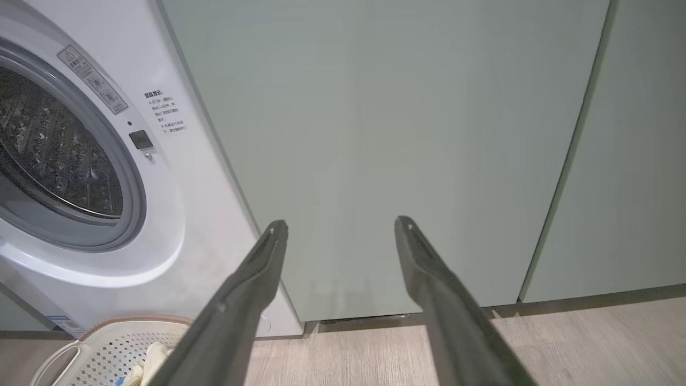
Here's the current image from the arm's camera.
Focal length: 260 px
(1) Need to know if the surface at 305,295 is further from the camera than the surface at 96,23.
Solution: Yes
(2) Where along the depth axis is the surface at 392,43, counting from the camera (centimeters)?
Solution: Around 25 centimetres
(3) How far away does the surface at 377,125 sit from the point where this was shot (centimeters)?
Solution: Around 30 centimetres
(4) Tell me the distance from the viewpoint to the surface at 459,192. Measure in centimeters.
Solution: Around 35 centimetres
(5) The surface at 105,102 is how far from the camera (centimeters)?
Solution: Around 30 centimetres
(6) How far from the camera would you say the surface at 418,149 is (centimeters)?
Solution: Around 31 centimetres
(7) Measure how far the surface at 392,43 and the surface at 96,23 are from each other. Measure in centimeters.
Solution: Around 29 centimetres
